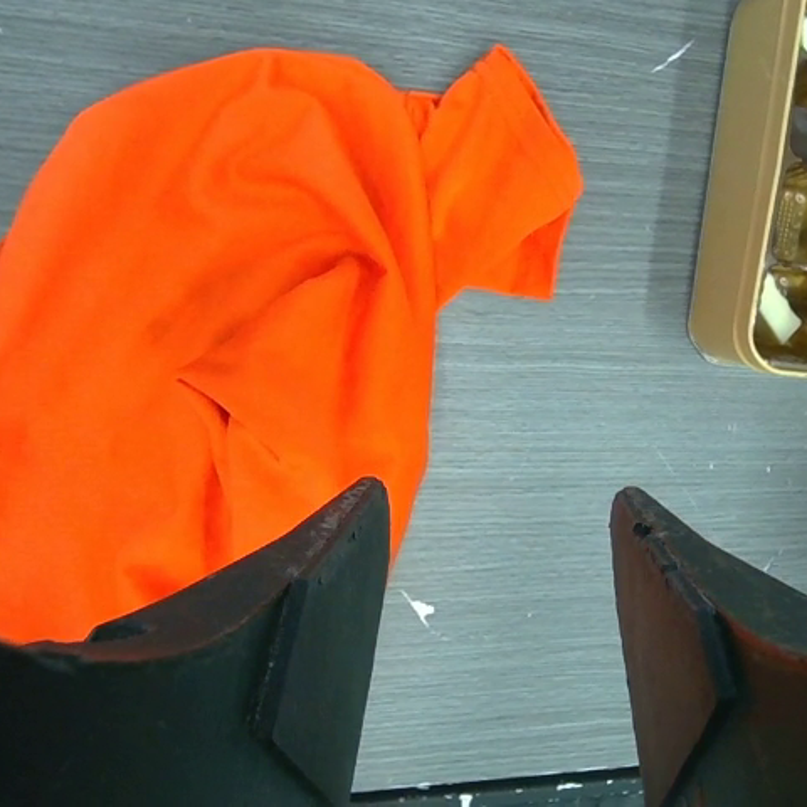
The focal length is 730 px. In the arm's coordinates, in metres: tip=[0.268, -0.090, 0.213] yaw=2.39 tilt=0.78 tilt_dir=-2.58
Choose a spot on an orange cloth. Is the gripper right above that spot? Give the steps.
Orange cloth: pixel (91, 421)
Going straight down, the gripper lands at: (411, 404)
Error right in the image ~ -0.130 m
Error up in the image ~ -0.007 m
Image right, in the arm's axes = (cos(yaw), sin(yaw)) = (cos(2.39), sin(2.39)) = (-0.731, 0.683)
Image up, in the arm's axes = (-sin(yaw), cos(yaw)) = (-0.683, -0.731)
Move = error right * image right + error up * image up = -0.130 * (-0.731, 0.683) + (-0.007) * (-0.683, -0.731) = (0.100, -0.084) m
New position = tip + move = (0.268, -0.090) + (0.100, -0.084) = (0.368, -0.174) m
Length of the move = sqrt(0.100**2 + (-0.084)**2) = 0.131 m
Lined up (within 0.02 m)? 0.131 >= 0.02, so no
